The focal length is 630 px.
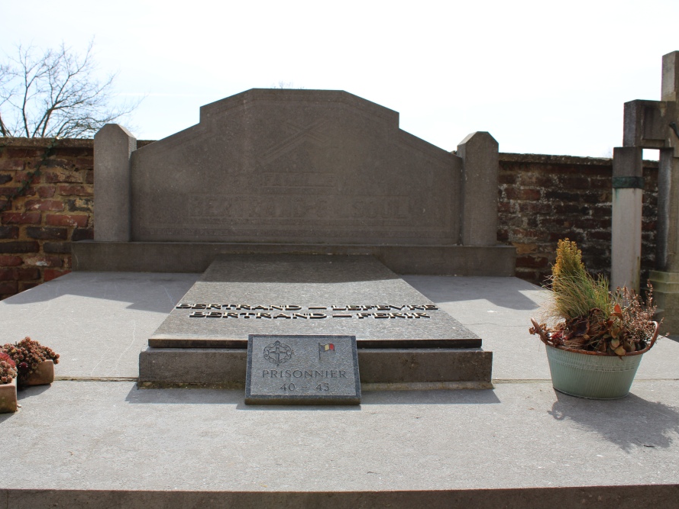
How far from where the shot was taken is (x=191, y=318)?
3.37 metres

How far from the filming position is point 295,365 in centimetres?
288

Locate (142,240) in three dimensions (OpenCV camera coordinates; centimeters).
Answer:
(-199, -15, 634)

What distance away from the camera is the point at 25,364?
2.75m

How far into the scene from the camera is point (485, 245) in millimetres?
6492

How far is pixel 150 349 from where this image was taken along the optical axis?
2.94m

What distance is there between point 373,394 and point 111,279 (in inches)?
137

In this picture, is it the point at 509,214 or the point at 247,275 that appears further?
the point at 509,214

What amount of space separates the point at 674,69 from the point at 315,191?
4.16 meters

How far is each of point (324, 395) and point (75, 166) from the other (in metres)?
5.29

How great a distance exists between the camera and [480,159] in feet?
21.1

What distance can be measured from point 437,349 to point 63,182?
5345mm

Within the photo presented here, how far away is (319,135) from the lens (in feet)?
20.8

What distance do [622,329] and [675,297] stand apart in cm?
457

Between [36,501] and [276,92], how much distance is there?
5.00 metres

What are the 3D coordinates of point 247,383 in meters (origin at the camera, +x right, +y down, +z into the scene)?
(-0.40, 0.56, 2.75)

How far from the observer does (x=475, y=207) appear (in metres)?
6.45

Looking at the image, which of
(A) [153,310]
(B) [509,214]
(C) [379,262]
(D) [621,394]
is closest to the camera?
(D) [621,394]

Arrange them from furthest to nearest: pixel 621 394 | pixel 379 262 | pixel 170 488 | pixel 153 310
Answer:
1. pixel 379 262
2. pixel 153 310
3. pixel 621 394
4. pixel 170 488

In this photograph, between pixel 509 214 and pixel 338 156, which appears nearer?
pixel 338 156

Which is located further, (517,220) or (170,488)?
(517,220)

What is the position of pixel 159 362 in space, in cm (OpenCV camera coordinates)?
(-83, 50, 290)

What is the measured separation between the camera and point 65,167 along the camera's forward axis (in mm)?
6884
